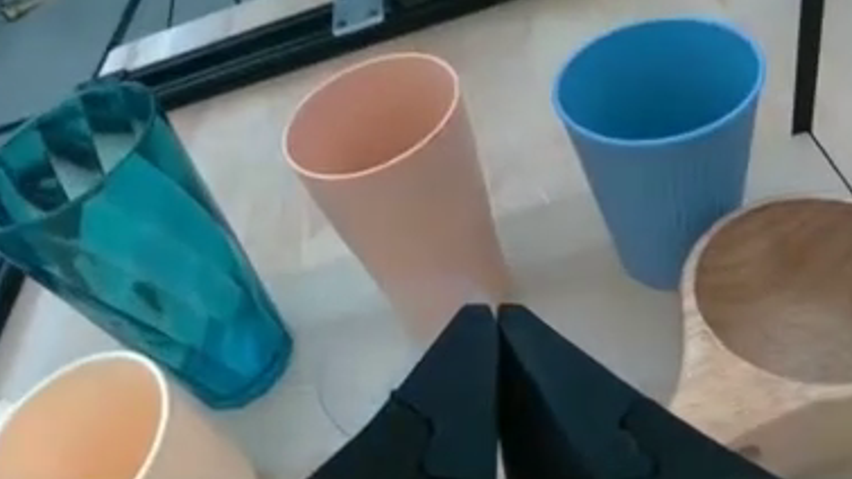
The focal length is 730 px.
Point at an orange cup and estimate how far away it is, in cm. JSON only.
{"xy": [405, 229], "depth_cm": 29.8}
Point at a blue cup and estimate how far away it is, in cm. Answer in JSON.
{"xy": [656, 86], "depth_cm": 33.3}
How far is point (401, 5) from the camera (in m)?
0.689
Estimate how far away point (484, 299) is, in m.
0.350
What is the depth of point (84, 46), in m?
3.385
